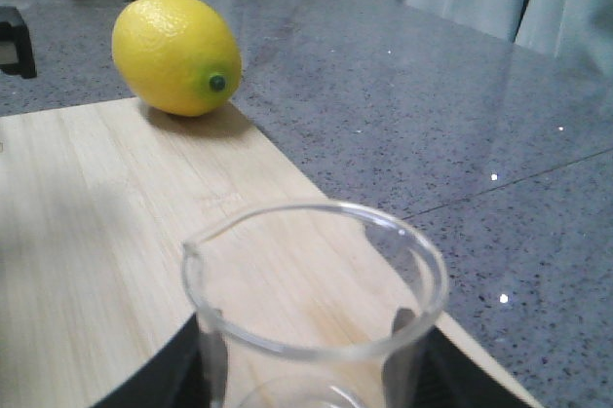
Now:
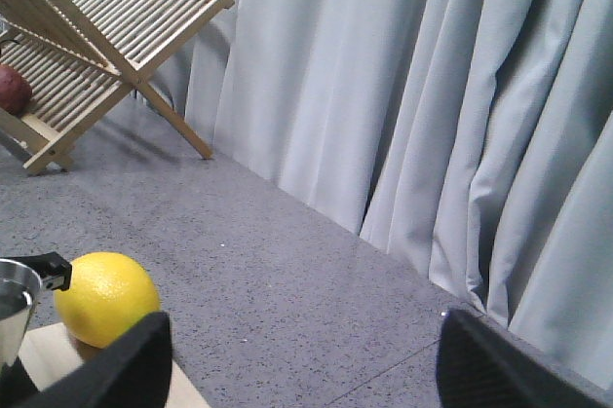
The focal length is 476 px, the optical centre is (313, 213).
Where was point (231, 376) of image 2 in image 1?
[339, 162]
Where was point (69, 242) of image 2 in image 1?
hidden
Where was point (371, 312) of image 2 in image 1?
[535, 109]
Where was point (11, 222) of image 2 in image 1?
[101, 34]
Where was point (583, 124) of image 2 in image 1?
out of view
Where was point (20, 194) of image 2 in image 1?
[114, 14]
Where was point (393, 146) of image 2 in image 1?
out of view
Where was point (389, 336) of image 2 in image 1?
[564, 133]
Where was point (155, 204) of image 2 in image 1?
[256, 19]
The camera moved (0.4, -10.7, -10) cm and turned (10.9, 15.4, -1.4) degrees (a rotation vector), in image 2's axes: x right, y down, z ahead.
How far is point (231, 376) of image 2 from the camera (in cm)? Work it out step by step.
In image 1: (339, 162)
Lens distortion: small
With the camera's turn undone = (339, 162) rotated by (-10.9, -15.4, 1.4) degrees = (209, 252)
Disparity in y = 252 − 376 = -124 px
Pixels from centre = 252 − 213 = 39 px
Depth = (focal length × move down − pixels from centre × move ahead) ÷ disparity = (476 × (-10.7) − 39 × (-10)) ÷ (-124) = (-5093.2 − (-390)) ÷ (-124) = -4703.2 ÷ (-124) = 37.9 cm
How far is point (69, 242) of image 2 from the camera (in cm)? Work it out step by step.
In image 1: hidden, so can't triangulate
Depth by eye ≈ 51.4 cm
